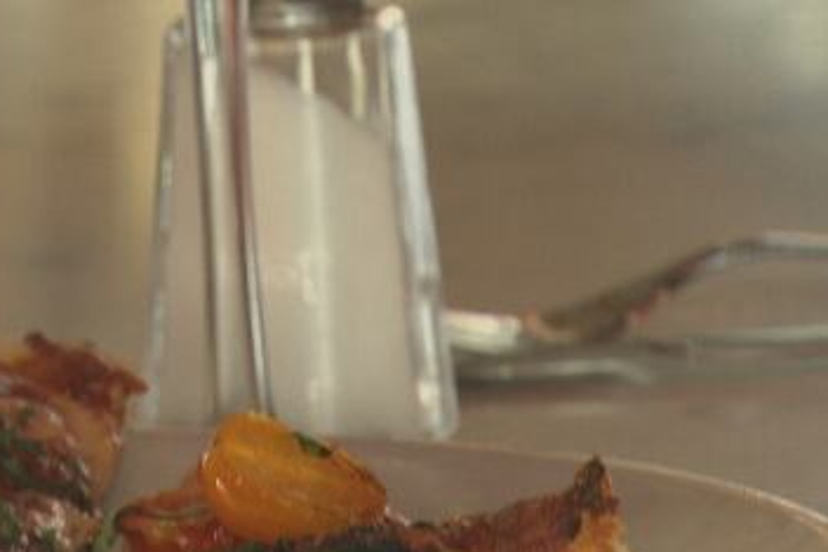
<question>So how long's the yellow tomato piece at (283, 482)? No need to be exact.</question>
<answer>0.03 m.</answer>
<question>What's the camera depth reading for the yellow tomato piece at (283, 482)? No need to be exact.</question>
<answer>0.72 m.</answer>
